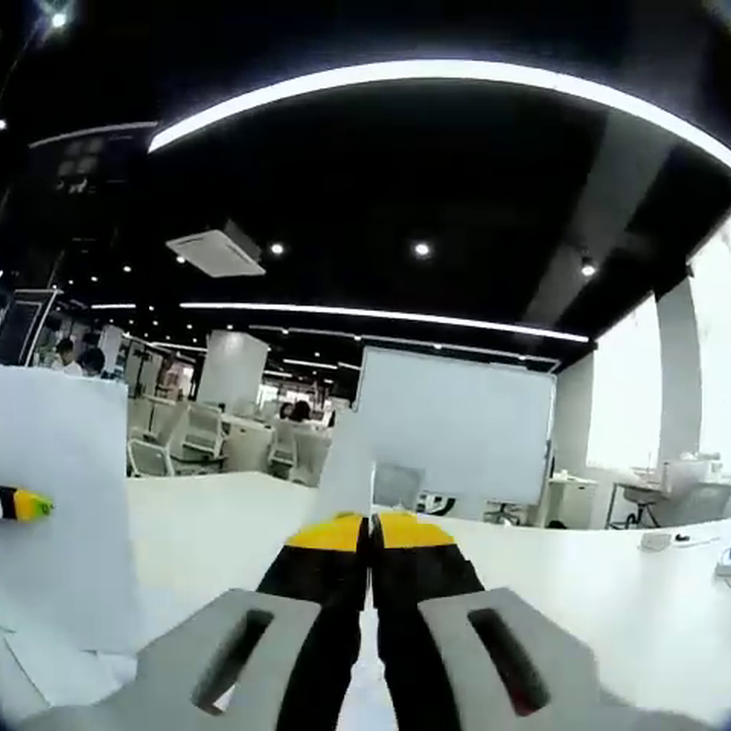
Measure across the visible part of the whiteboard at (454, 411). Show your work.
Real span ≈ 59.0 cm
Edge pixels: (443, 493), (461, 360)
Apparent span = √((461 - 443)² + (493 - 360)²) = 134 px
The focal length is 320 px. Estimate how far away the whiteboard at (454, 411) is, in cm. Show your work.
Depth = focal length × real span / apparent span = 320 × 59.0 / 134 = 140.9 cm
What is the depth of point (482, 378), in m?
1.368
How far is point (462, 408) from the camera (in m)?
1.351
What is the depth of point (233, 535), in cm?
52.7
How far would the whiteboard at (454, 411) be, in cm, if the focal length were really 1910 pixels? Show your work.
Depth = focal length × real span / apparent span = 1910 × 59.0 / 134 = 841.0 cm
